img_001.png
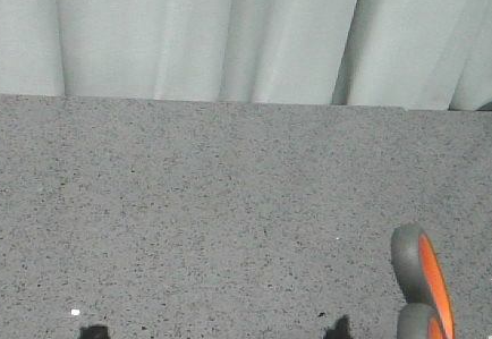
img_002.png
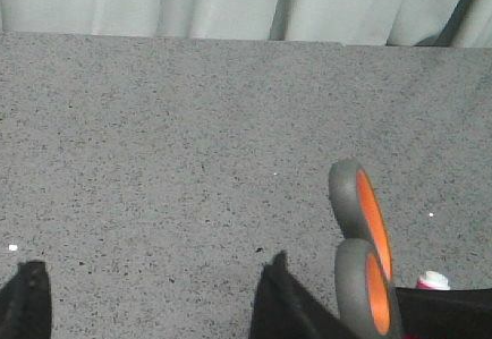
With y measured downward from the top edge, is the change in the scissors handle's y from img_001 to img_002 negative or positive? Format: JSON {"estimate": "negative"}
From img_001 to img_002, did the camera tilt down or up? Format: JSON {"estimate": "down"}
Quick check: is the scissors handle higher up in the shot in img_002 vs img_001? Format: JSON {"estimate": "yes"}
